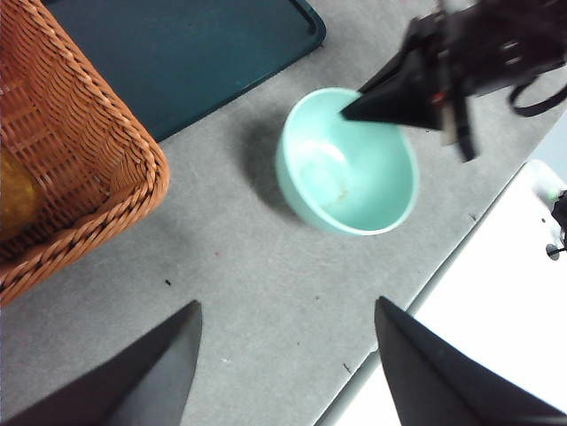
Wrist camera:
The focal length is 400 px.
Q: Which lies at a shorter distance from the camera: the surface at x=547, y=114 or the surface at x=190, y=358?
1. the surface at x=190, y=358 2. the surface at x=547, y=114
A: 1
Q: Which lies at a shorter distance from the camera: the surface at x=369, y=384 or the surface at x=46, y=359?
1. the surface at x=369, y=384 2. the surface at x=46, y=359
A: 2
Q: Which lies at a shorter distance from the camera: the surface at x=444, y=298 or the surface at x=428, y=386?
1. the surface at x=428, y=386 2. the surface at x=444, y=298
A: 1
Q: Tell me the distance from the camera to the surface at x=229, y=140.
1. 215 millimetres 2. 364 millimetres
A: 2
